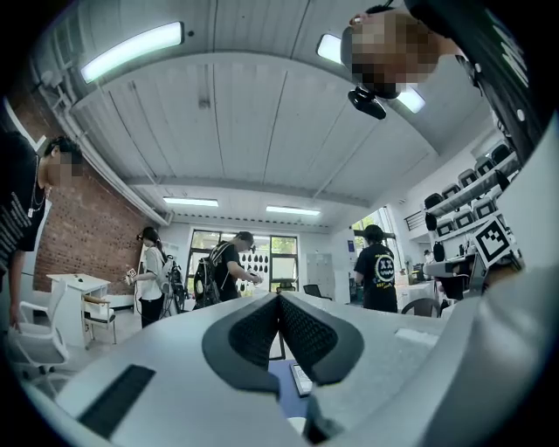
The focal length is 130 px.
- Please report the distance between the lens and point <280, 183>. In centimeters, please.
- I'd say 257.0 centimeters.
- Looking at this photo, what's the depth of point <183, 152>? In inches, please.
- Its depth is about 67.3 inches.
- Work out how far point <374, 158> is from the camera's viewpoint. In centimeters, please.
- It's roughly 183.5 centimeters from the lens.
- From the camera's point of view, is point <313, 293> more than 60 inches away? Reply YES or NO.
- YES
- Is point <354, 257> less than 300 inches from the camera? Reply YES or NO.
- YES
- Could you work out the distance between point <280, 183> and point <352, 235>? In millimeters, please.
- Just about 4144 millimeters.
